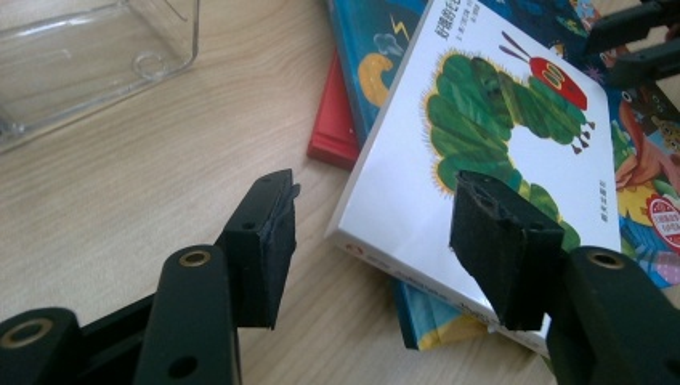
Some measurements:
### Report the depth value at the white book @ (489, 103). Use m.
around 0.173 m

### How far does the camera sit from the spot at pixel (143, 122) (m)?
around 0.151 m

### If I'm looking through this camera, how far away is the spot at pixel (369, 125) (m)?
around 0.158 m

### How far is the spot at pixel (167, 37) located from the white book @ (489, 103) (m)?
around 0.163 m

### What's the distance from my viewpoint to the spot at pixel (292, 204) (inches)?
around 3.8 in

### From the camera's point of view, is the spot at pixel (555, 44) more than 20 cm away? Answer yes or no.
yes

